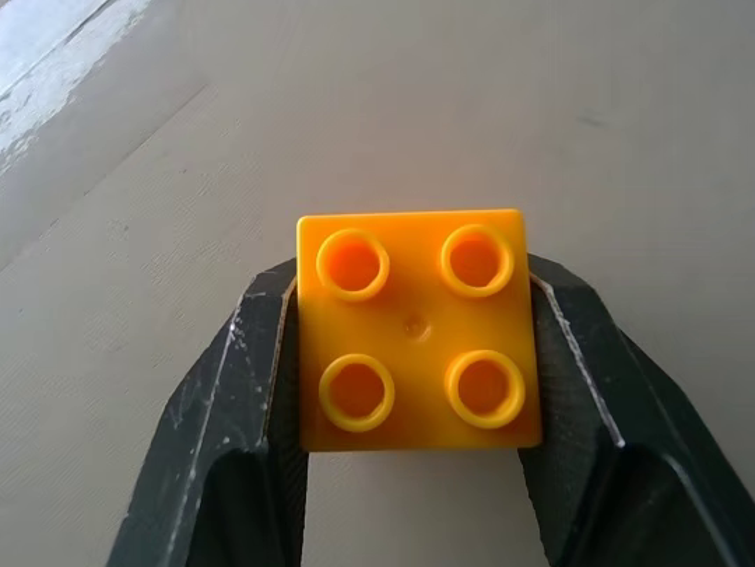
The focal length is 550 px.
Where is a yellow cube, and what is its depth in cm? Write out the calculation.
Location: (418, 349)
Opposite edges: (415, 213), (421, 448)
Size in the image = sqrt((421 - 415)^2 + (448 - 213)^2) = 235 px
Physical size ≈ 3.3 cm
Depth = focal length * physical size / size in the image = 550 * 3.3 / 235 = 7.7 cm
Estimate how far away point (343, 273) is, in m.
0.080
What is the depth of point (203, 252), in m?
0.121
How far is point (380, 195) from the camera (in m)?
0.119
